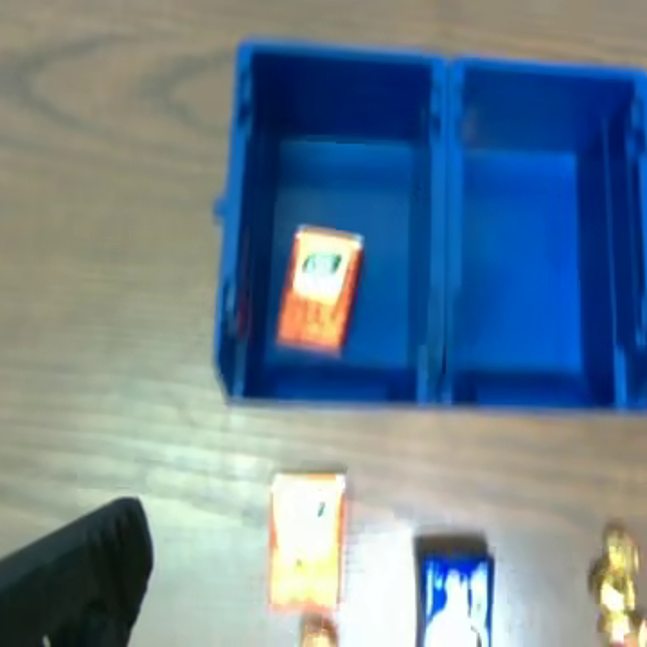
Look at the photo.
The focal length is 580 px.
Seen from the wrist camera, the tray @ <540, 67> sits off the gripper axis vertically, at 6 centimeters up.
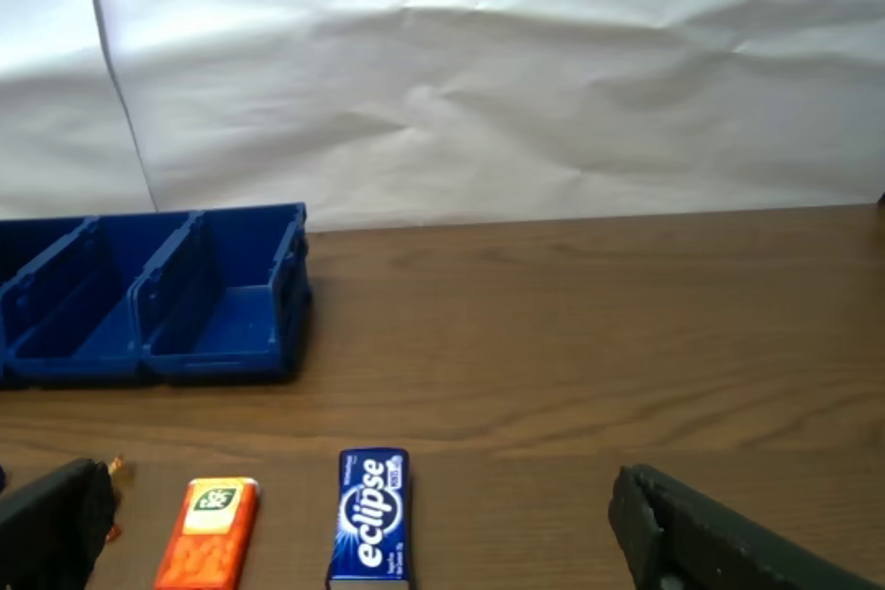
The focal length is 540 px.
Seen from the wrist camera, the orange box @ <215, 533> sits off the gripper axis vertically, at 16 centimeters down.
